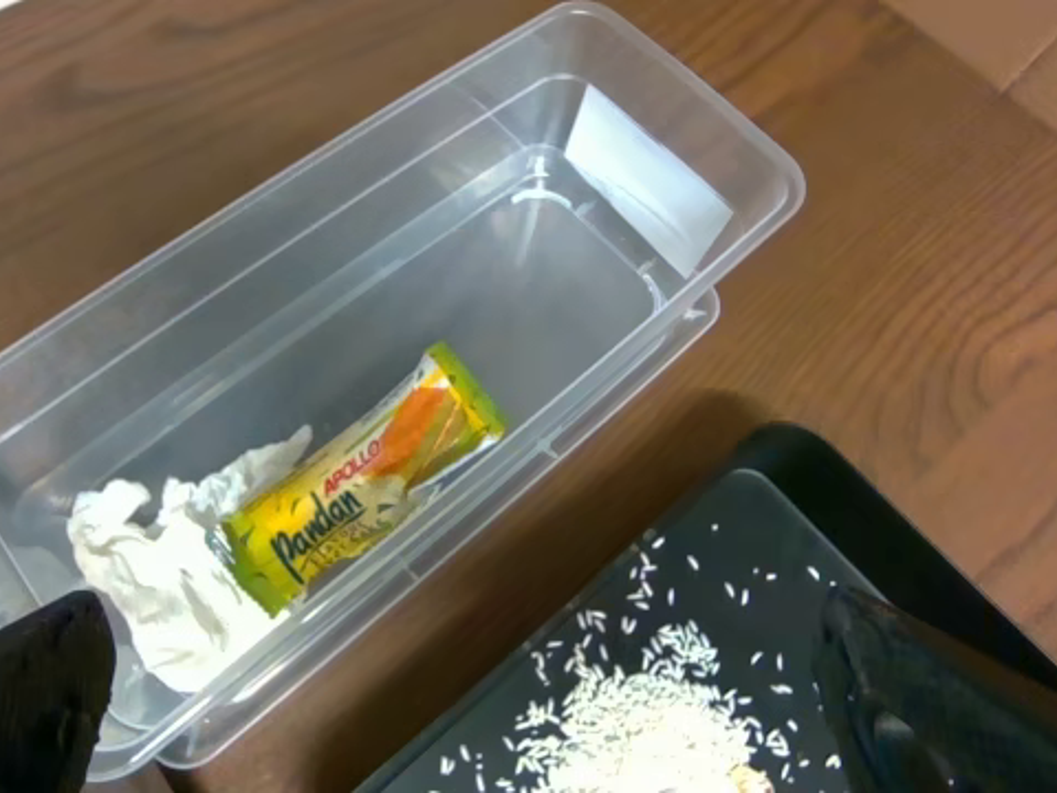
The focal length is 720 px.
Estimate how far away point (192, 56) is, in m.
0.42
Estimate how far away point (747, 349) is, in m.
0.36
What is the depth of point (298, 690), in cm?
29.1
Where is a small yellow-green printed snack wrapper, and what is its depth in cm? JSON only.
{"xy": [340, 503], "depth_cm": 30.3}
